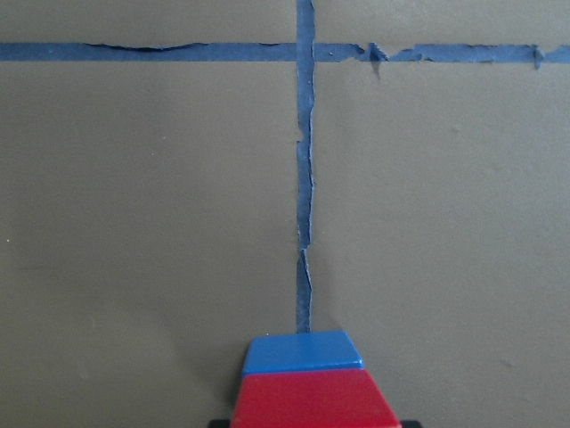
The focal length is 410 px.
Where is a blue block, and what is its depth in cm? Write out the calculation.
Position in the image: (327, 349)
Endpoints: (246, 356), (356, 348)
Apparent size = sqrt((356 - 246)^2 + (356 - 348)^2) = 110 px
Physical size ≈ 5.0 cm
Distance = focal length * physical size / apparent size = 410 * 5.0 / 110 = 18.6 cm
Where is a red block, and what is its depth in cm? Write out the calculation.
Position in the image: (325, 399)
Endpoints: (239, 398), (384, 398)
Apparent size = 384 - 239 = 145 px
Physical size ≈ 5.0 cm
Distance = focal length * physical size / apparent size = 410 * 5.0 / 145 = 14.1 cm
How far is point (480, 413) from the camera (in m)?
0.218
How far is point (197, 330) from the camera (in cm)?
21.7
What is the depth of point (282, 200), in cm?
21.9
